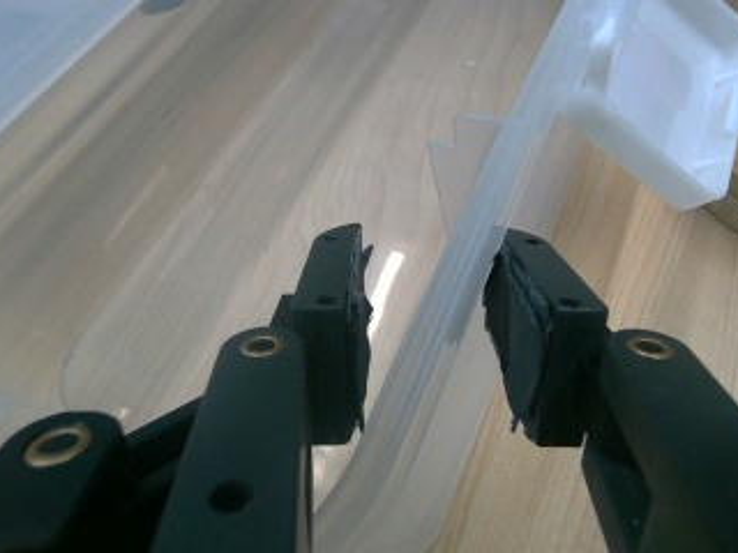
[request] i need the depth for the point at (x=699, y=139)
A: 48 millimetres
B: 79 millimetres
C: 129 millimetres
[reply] C
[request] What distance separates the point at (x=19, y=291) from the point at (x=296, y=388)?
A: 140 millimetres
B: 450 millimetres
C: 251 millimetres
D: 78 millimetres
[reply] C
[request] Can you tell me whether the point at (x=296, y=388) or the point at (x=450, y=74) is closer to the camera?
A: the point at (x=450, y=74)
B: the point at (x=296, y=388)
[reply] B
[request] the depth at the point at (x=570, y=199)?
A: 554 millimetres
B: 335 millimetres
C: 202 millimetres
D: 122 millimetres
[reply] C
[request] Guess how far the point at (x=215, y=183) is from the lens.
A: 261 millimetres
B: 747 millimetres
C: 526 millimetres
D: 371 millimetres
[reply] A
